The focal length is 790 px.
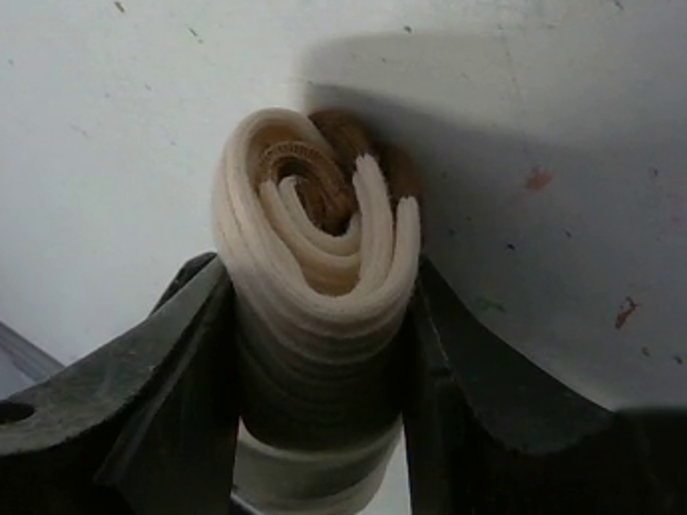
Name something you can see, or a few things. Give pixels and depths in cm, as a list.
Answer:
- rolled sock (307, 227): 12.9 cm

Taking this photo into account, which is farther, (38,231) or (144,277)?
(38,231)

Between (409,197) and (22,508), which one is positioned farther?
(409,197)

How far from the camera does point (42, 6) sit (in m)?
0.198

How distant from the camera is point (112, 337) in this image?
1.321 feet

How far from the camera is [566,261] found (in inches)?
5.03

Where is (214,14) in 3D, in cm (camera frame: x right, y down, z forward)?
(-2.5, -4.7, 14.7)

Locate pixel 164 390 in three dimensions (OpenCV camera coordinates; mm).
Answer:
(-20, 15, 88)

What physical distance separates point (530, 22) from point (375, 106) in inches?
1.53

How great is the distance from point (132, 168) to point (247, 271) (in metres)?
0.120

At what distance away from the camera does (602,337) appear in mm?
135

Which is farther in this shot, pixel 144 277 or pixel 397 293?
pixel 144 277

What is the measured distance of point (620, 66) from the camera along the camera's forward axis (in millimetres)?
95

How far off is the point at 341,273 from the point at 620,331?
0.047 meters

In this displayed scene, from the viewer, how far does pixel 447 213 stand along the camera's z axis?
141mm

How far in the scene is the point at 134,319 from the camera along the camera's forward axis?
1.140 feet

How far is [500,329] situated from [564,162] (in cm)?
5.0

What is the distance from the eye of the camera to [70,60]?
208 millimetres
